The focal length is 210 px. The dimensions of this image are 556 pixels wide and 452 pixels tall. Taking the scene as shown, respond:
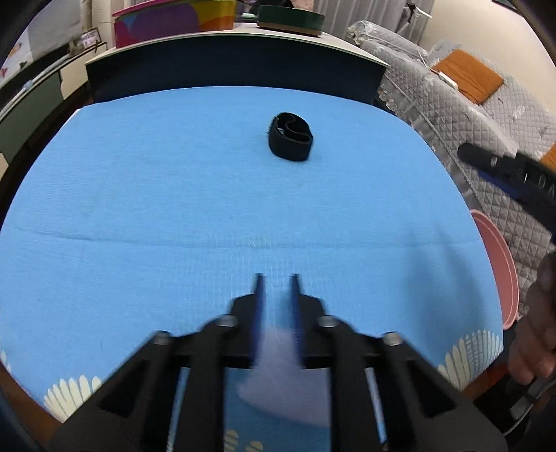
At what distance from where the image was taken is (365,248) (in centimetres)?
17.1

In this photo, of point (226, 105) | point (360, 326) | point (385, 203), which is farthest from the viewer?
point (226, 105)

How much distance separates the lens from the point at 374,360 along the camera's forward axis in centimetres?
6.4

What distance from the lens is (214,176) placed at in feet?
0.616

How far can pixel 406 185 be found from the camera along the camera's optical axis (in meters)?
0.229

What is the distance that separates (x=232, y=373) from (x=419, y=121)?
1.100 metres

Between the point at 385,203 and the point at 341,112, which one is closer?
the point at 385,203

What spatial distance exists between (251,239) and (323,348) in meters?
0.105

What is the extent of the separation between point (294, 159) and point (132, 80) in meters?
0.350

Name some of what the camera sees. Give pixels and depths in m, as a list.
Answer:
- white crumpled tissue (285, 376): 0.107 m
- blue tablecloth (139, 209): 0.157 m

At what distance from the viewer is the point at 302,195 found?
0.626 ft

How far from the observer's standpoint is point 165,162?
0.621ft

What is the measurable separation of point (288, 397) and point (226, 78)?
1.380ft

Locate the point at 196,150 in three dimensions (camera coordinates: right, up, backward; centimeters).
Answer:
(-8.6, 8.1, -20.4)

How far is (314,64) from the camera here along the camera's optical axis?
28.5cm

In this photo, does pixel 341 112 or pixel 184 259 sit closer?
pixel 184 259

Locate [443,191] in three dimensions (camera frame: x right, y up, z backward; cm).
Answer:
(24.3, 5.1, -24.3)

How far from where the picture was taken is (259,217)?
0.171m
